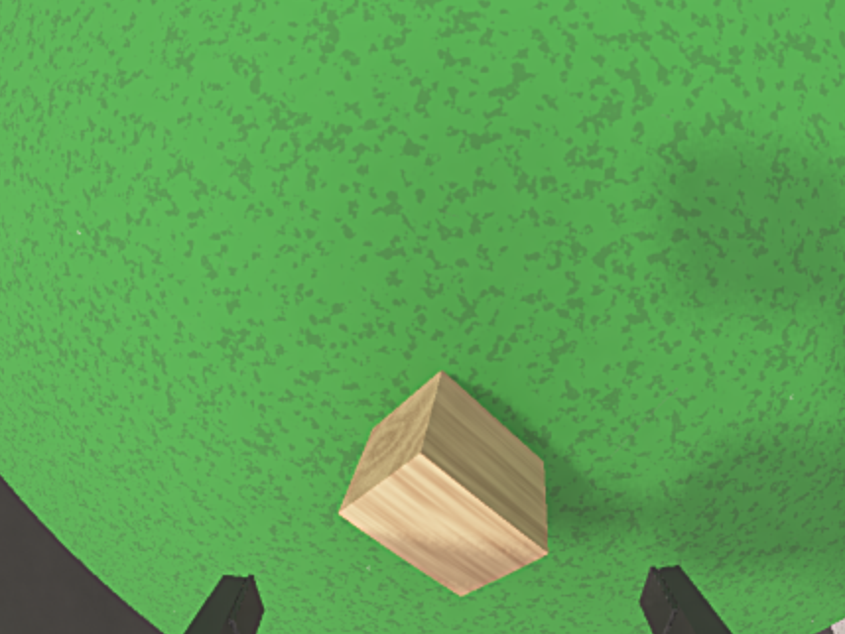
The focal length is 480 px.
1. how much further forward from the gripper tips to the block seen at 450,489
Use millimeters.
15mm
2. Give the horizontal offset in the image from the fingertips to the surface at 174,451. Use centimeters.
left: 10.2cm
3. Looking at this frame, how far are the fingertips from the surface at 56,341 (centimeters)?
16.9cm
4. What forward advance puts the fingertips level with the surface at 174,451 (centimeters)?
7.0cm
